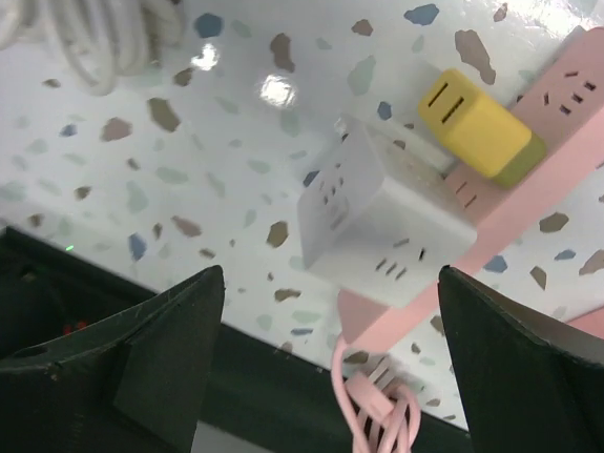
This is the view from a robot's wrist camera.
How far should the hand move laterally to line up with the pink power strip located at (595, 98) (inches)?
4.3 inches right or so.
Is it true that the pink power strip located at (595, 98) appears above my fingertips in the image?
Yes.
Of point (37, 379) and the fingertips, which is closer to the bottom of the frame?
Point (37, 379) is nearer the bottom of the frame than the fingertips.
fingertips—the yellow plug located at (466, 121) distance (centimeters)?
The fingertips are 8.2 centimeters from the yellow plug located at (466, 121).
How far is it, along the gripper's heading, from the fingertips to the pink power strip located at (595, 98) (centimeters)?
About 6.6 centimeters.
